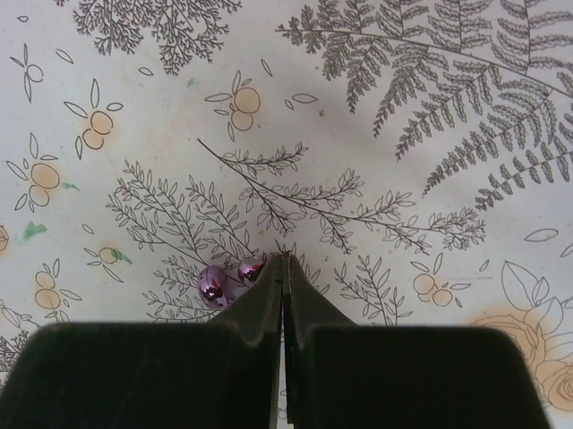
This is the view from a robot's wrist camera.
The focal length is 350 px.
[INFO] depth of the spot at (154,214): 15.1cm
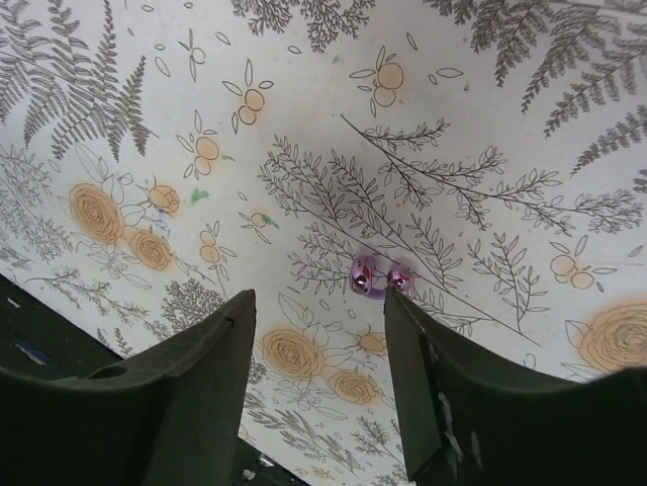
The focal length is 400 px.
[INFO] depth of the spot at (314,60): 16.0cm
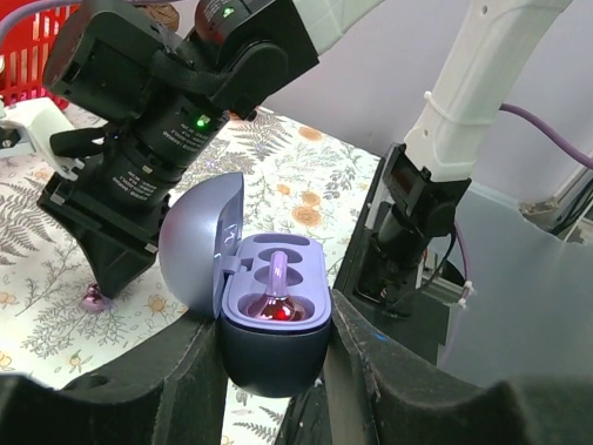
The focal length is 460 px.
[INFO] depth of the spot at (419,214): 50.0cm
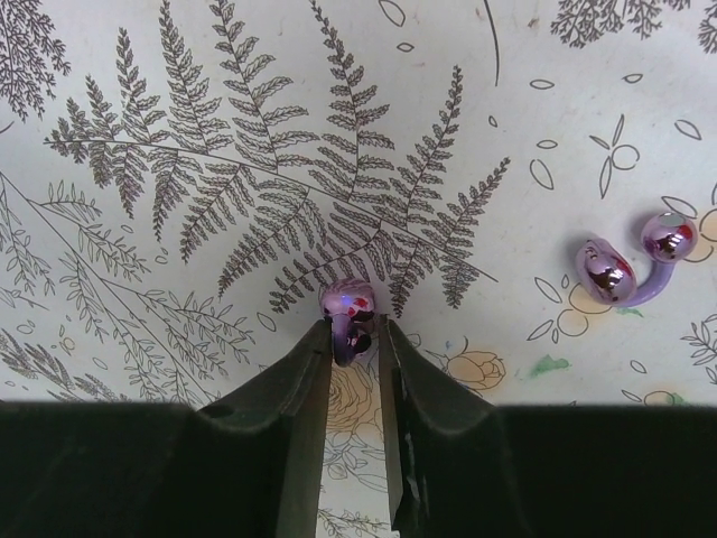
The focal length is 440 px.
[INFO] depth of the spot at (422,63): 11.9cm
